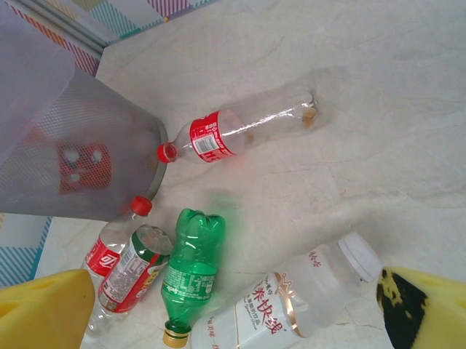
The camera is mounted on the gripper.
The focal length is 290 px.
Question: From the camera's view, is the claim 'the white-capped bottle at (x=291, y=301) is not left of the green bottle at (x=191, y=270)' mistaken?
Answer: no

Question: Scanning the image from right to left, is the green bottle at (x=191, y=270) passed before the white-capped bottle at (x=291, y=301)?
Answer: no

